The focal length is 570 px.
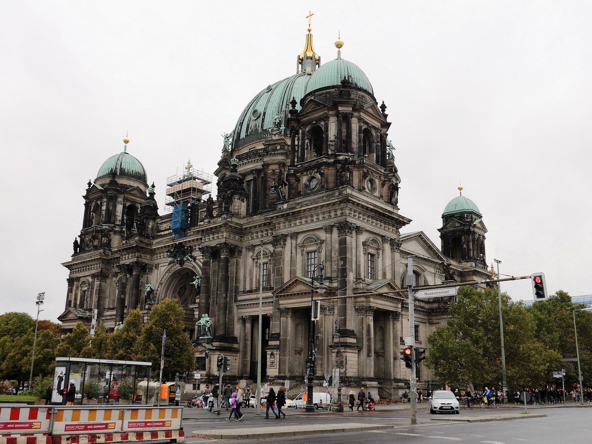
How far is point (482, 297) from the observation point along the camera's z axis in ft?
179

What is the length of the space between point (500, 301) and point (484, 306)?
1.86 metres

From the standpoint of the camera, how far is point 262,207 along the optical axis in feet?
216

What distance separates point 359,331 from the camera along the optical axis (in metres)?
46.9

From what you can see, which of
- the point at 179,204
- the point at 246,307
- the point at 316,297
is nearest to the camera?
the point at 316,297

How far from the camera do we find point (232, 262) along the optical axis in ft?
191

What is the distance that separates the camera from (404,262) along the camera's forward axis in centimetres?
6219

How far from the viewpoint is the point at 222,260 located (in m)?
57.7

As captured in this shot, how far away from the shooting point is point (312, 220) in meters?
51.2

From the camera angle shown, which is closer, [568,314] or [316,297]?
[316,297]

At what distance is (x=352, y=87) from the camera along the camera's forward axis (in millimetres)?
53562

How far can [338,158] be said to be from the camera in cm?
5109

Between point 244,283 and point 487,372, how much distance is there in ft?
79.7

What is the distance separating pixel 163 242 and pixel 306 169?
952 inches

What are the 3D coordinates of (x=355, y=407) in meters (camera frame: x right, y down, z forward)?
(4.57, 14.13, 43.81)

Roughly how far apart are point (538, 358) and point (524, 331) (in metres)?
2.72

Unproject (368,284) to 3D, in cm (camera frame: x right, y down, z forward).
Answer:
(618, 530, 4878)

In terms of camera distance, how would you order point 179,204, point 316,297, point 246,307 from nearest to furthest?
point 316,297
point 246,307
point 179,204

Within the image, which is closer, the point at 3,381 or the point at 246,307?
the point at 246,307

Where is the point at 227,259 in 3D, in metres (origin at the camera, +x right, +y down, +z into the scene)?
(-6.87, 3.75, 57.78)

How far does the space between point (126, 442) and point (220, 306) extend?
38101mm

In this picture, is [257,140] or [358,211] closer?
[358,211]

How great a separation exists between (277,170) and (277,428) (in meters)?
46.7
